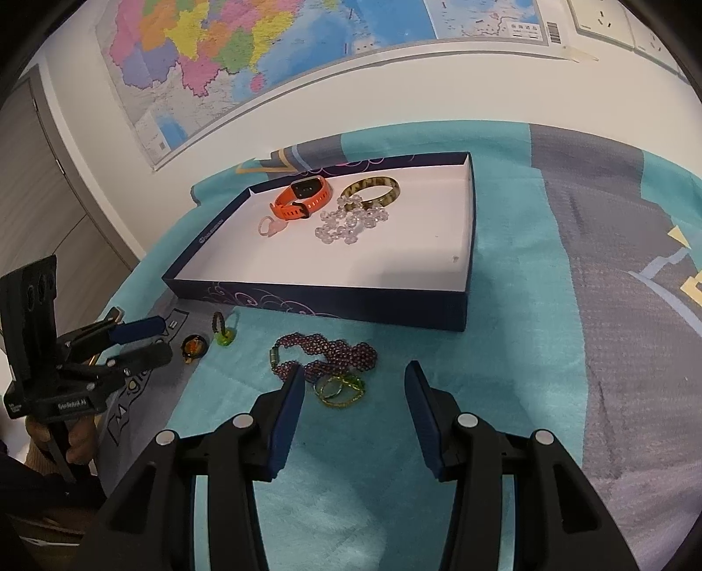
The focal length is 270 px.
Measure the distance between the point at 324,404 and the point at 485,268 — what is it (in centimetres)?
13.0

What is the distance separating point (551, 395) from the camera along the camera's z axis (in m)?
0.096

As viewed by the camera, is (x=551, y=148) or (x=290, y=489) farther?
(x=551, y=148)

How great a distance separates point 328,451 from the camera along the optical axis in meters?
0.117

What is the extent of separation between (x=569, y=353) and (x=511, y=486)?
72mm

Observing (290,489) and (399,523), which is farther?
(290,489)

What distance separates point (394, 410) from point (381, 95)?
0.356 meters

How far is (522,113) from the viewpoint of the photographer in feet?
0.694

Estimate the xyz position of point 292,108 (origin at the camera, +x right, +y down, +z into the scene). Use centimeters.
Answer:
(-9.2, -30.0, 32.6)

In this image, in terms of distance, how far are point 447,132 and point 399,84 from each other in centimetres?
8.8

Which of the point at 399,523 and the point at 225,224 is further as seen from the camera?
the point at 225,224

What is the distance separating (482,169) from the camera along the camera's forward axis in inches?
9.38

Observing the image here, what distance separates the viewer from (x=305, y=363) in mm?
157

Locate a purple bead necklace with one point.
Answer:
(334, 352)

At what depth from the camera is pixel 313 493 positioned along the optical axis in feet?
0.343

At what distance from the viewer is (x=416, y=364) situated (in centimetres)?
10.7

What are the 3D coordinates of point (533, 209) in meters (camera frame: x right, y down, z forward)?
(0.151, -0.078, 0.177)

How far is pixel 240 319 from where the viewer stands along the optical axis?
0.666ft

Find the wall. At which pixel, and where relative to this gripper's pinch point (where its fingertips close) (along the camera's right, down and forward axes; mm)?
[292,117], offset (-94, -328, 211)
